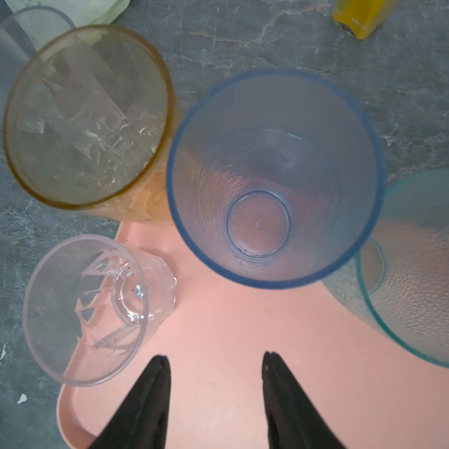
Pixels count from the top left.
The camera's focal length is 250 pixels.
[request] would the gripper's fingertips end up beyond the yellow bottle at (361, 16) after going 10 cm forward? Answer yes or no.
[reply] No.
[request] Quick check: is the pink tray at (388, 401) more than 30 cm away from the fingertips on the gripper, as the crow flies? Answer yes or no.
[reply] No.
[request] Direction to move the yellow bottle at (361, 16) so it's aligned with the gripper (right/left, image frame)?
[reply] Left.
[request] On screen, must the pink tray at (388, 401) move down or up to reach the yellow bottle at (361, 16)?
[reply] Up.
